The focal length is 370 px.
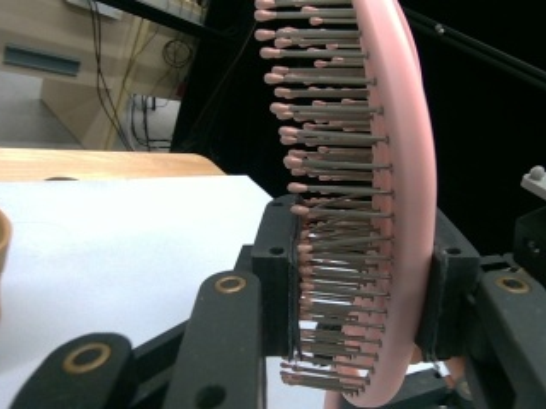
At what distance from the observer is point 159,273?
33.9cm

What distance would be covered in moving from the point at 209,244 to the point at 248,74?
113.5 centimetres

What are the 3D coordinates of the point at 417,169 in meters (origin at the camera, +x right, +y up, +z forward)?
(0.029, 0.007, 0.071)

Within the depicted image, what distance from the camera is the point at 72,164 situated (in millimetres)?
458

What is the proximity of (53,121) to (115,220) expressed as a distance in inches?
64.93

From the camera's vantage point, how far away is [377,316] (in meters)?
0.08

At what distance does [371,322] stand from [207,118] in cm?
145.0

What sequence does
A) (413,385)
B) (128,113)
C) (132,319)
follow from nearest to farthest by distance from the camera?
(413,385) < (132,319) < (128,113)

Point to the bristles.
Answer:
(331, 171)

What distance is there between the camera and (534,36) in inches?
33.21

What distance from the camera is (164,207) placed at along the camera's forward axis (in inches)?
17.07

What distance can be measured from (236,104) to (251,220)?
105.6 centimetres

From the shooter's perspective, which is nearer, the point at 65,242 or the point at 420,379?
the point at 420,379

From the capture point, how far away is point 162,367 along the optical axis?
0.223 ft

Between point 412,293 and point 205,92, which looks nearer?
point 412,293

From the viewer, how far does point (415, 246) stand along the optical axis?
75mm

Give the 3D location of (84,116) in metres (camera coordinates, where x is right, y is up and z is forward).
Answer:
(-0.797, 0.374, 1.645)

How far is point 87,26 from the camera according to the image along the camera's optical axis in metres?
1.30
